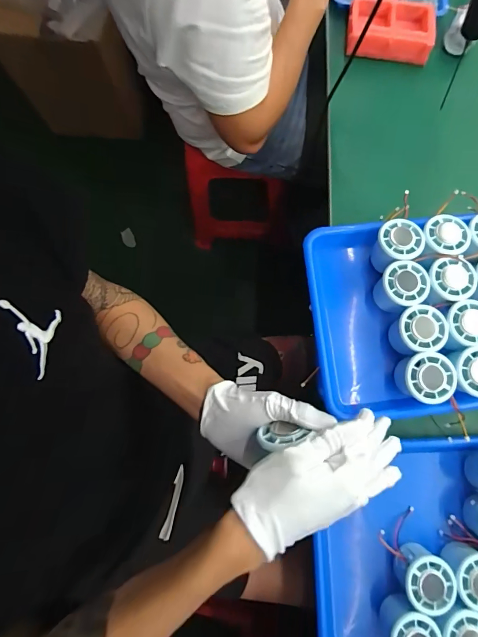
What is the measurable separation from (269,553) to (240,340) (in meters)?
0.430

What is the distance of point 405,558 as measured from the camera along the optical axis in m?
0.430

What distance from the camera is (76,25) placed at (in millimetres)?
1135

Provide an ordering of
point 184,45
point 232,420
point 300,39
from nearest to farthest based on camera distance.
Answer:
1. point 232,420
2. point 184,45
3. point 300,39

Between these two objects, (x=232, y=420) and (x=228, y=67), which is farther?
(x=228, y=67)

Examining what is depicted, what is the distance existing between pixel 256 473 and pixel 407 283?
0.923 feet

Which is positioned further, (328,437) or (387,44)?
(387,44)

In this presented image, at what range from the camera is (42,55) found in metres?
1.179

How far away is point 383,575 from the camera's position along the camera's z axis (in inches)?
18.22

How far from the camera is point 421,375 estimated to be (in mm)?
397

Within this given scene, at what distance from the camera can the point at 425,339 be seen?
0.407 meters

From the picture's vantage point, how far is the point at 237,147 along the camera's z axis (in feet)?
2.243

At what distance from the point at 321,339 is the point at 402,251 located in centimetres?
15.3

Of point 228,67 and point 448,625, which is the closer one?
point 448,625

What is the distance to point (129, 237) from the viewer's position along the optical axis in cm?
143.3

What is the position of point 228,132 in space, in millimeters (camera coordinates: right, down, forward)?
(-14, -332, 648)

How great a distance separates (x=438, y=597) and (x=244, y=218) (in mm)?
1056

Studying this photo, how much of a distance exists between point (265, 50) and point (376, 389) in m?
0.533

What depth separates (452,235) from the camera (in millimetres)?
431

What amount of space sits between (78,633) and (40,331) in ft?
0.820

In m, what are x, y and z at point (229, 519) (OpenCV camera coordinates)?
(-0.005, 0.152, 0.289)

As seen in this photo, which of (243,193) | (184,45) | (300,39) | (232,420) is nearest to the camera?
(232,420)

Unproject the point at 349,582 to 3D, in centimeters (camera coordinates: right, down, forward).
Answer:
(14.3, 33.2, 46.5)
